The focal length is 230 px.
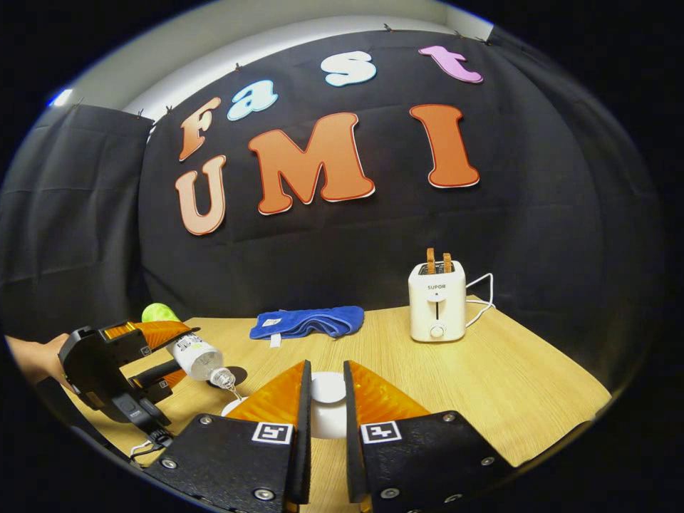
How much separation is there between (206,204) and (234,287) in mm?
346

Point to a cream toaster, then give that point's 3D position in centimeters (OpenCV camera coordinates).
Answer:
[435, 303], at (16.7, 9.2, 37.0)

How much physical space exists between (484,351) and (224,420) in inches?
15.78

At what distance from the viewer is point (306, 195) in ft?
1.936

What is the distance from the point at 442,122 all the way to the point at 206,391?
88.0cm

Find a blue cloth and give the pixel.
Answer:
(308,320)

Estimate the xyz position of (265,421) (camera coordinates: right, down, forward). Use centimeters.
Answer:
(-3.1, 8.1, 6.8)

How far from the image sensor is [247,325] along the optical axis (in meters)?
0.639

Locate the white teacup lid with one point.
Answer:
[328,399]

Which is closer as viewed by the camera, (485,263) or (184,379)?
(184,379)

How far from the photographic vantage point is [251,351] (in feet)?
1.534

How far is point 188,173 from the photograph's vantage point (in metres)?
0.683

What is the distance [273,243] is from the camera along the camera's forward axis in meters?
0.637

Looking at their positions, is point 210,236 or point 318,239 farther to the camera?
point 210,236

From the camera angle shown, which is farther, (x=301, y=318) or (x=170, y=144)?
(x=170, y=144)

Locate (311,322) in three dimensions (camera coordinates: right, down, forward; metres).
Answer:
(-0.073, 0.184, 0.535)

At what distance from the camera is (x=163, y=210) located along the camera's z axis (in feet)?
2.362

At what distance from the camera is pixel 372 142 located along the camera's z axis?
52.4 cm

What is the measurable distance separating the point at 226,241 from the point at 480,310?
76.7 cm

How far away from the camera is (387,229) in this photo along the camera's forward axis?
1.846ft

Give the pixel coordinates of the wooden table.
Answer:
[508, 385]
